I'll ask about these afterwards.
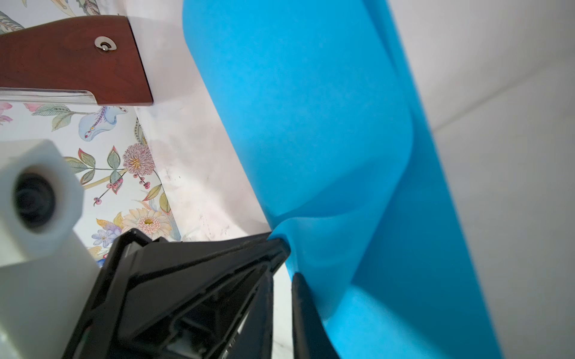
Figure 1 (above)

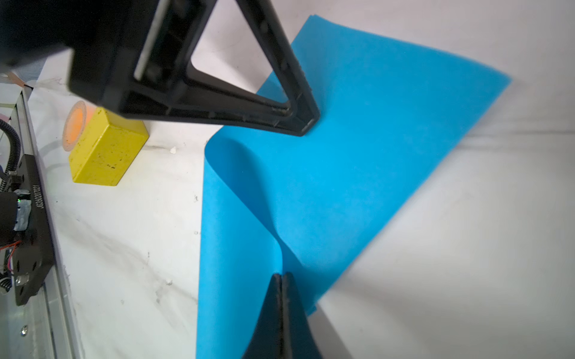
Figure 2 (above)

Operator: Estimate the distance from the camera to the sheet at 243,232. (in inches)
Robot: The sheet at 243,232 sits about 4.0 inches away.
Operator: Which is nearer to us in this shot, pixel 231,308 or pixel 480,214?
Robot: That's pixel 480,214.
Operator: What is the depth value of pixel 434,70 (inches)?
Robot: I'd estimate 3.3 inches.
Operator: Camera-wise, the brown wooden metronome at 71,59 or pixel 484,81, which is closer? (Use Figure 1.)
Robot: Closer: pixel 484,81
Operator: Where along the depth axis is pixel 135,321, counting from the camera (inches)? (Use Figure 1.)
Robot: About 3.4 inches.
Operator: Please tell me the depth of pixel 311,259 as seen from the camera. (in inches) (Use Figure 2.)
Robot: Looks like 3.7 inches.
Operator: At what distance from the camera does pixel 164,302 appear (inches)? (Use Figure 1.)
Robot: Estimated at 3.6 inches.
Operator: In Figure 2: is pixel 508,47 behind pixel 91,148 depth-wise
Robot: No
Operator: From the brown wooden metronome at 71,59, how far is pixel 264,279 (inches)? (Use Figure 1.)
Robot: That's roughly 13.4 inches.
